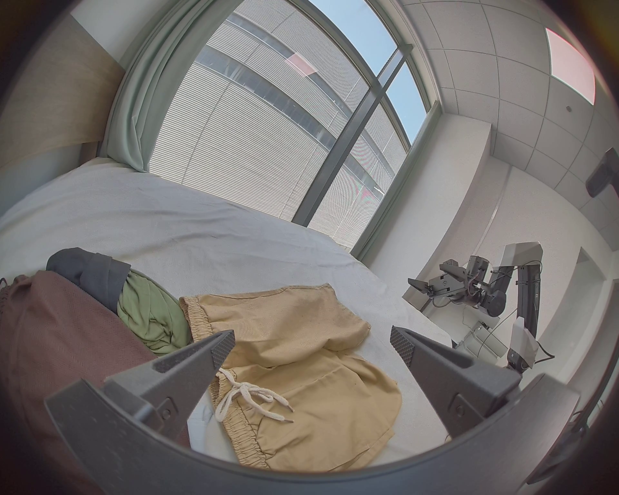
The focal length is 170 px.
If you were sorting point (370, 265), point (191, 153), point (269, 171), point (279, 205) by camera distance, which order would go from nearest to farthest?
point (191, 153) < point (269, 171) < point (279, 205) < point (370, 265)

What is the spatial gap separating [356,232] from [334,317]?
70.95 inches

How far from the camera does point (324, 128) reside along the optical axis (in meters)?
1.23

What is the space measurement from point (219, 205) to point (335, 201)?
1166 mm

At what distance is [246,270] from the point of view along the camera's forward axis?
45.6 cm

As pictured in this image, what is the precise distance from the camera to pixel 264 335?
233 millimetres

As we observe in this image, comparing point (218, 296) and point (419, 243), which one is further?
point (419, 243)

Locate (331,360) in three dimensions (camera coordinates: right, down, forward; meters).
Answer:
(0.043, 0.219, 0.290)

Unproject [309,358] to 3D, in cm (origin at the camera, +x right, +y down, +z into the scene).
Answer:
(0.0, 20.4, 27.7)

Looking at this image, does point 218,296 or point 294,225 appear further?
point 294,225

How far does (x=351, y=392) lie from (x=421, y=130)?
2.62 meters

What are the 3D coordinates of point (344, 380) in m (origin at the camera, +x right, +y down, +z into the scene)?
(0.066, 0.252, 0.266)

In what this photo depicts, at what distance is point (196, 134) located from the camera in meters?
0.76

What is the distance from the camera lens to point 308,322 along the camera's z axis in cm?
37.3

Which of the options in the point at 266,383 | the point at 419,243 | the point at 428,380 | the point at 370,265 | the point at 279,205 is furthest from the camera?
the point at 370,265

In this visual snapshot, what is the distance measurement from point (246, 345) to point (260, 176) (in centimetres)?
122.3

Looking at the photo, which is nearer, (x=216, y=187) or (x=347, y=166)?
(x=216, y=187)

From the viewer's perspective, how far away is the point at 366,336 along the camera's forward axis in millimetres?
460

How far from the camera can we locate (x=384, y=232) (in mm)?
2061

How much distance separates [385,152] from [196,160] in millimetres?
1887

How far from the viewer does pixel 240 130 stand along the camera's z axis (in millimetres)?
911

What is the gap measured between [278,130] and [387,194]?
1486mm

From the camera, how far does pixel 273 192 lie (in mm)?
1325
